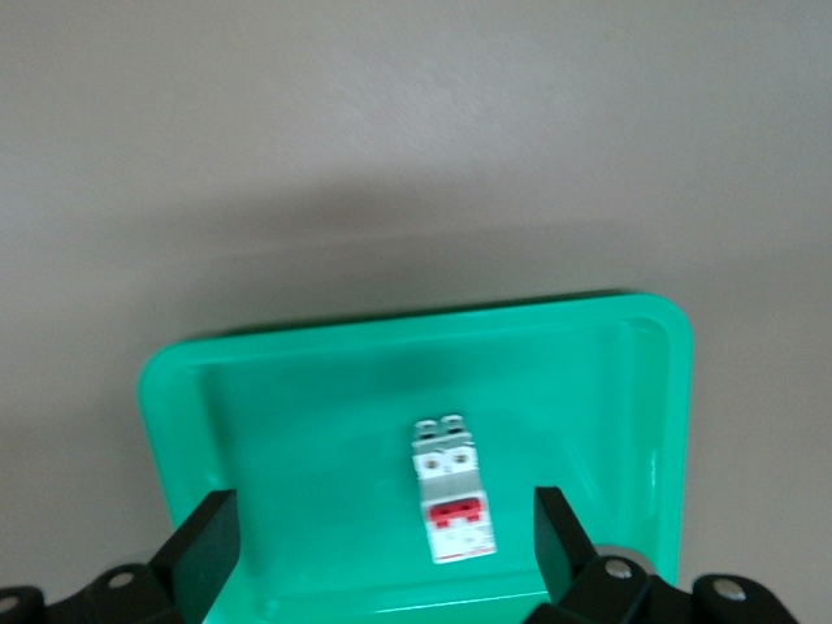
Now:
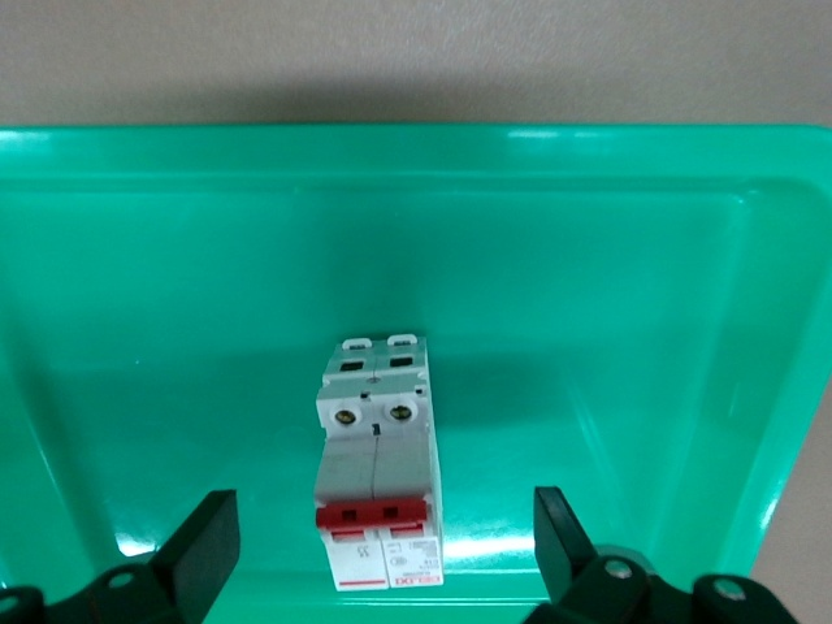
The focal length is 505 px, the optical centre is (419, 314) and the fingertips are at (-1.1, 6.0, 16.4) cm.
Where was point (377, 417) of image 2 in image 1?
[450, 462]
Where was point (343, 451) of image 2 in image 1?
[433, 483]
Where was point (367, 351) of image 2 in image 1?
[433, 427]
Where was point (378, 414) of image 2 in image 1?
[450, 460]
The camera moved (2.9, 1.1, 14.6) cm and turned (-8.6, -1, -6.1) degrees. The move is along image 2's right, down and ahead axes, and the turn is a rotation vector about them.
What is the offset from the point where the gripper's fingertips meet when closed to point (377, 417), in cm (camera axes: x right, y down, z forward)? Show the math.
In image 1: (450, 462)
Lens distortion: small
Corrected for the turn = (450, 462) rotated by (8.6, 1, 6.1) degrees = (446, 386)
Parallax in x = 446 − 377 = 69 px
Pixels from centre = 446 − 419 = 27 px
Depth = (focal length × move right − pixels from centre × move ahead) / parallax = (505 × 2.9 − 27 × 14.6) / 69 = (1464.5 − 394.2) / 69 = 1070.3 / 69 = 15.5 cm
Right of the camera = (x − centre x) × depth / focal length = (377 − 419) × 15.5 / 505 = -1.3 cm
Down from the camera = (y − centre y) × depth / focal length = (417 − 314) × 15.5 / 505 = 3.2 cm
Offset = (right, down, depth) − fingertips = (-1.3, 3.2, 15.5) − (-1.1, 6.0, 16.4) = (-0.2, -2.8, -0.9) cm
Between the fingers? no
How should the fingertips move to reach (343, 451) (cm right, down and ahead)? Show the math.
In image 1: (433, 483)
Lens distortion: small
Corrected for the turn = (433, 483) rotated by (8.6, 1, 6.1) degrees = (428, 403)
Parallax in x = 428 − 343 = 85 px
Pixels from centre = 428 − 419 = 9 px
Depth = (focal length × move right − pixels from centre × move ahead) / parallax = (505 × 2.9 − 9 × 14.6) / 85 = (1464.5 − 131.4) / 85 = 1333.1 / 85 = 15.7 cm
Right of the camera = (x − centre x) × depth / focal length = (343 − 419) × 15.7 / 505 = -2.4 cm
Down from the camera = (y − centre y) × depth / focal length = (451 − 314) × 15.7 / 505 = 4.3 cm
Offset = (right, down, depth) − fingertips = (-2.4, 4.3, 15.7) − (-1.1, 6.0, 16.4) = (-1.3, -1.7, -0.7) cm
Between the fingers? maybe
